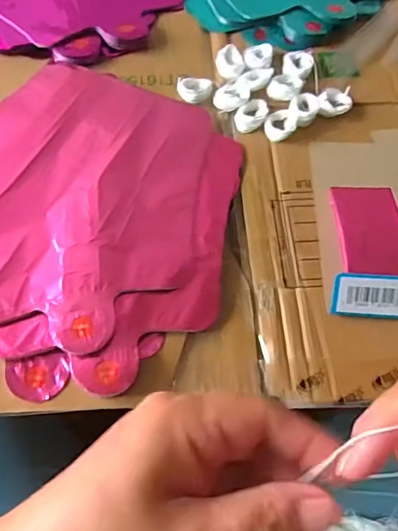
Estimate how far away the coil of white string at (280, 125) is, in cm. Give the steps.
Edges: (280, 109), (280, 142)
Real size ≈ 2.8 cm
Apparent size = 142 - 109 = 33 px
Focal length ≈ 470 px
Depth = focal length × real size / apparent size = 470 × 2.8 / 33 = 39.9 cm
